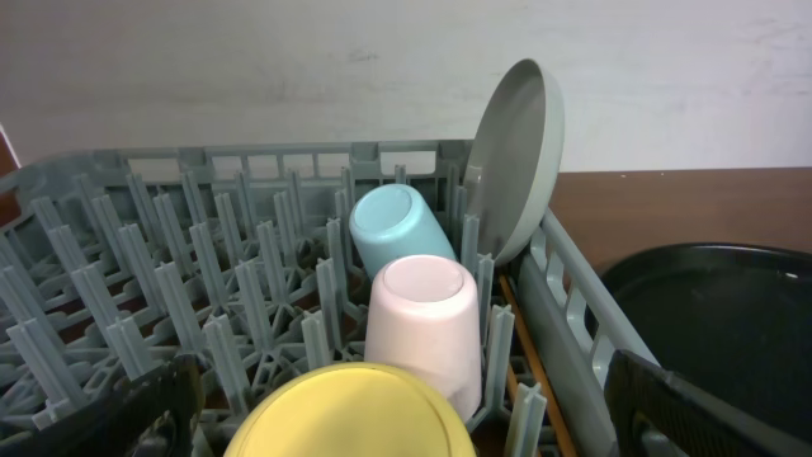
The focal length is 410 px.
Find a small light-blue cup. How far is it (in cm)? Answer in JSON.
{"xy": [396, 230], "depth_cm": 28.4}
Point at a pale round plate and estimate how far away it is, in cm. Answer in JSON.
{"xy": [511, 170], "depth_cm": 38.7}
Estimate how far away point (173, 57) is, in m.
0.540
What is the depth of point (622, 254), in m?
0.439
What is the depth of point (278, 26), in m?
0.524
